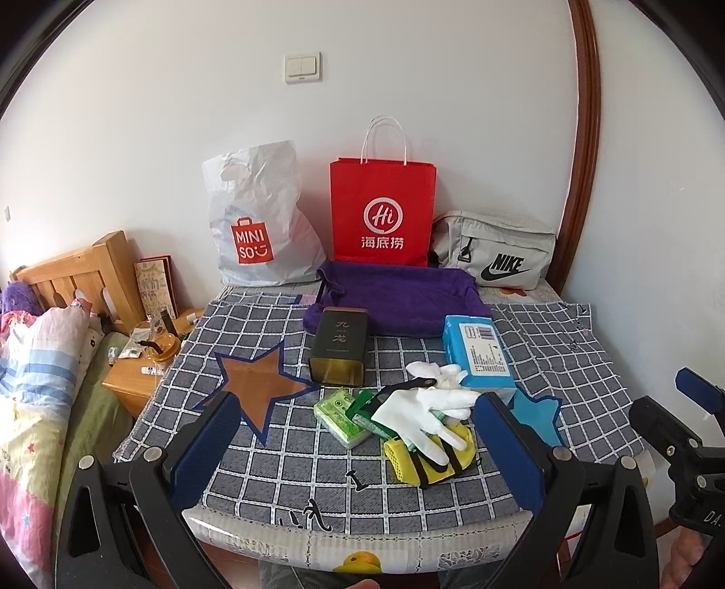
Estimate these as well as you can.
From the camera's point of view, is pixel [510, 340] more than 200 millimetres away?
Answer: Yes
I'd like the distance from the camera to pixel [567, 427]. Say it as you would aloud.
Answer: Three hundred twenty-six millimetres
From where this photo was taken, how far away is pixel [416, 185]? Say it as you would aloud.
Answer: Five hundred forty-three millimetres
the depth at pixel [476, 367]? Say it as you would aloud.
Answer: Three hundred seventy-two millimetres
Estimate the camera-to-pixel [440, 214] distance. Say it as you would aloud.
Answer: Six hundred ninety-six millimetres
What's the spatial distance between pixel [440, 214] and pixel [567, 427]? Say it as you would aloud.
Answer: Five hundred ninety-five millimetres
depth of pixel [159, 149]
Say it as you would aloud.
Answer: Five hundred forty-four millimetres
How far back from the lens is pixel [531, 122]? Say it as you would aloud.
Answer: Five hundred seventeen millimetres
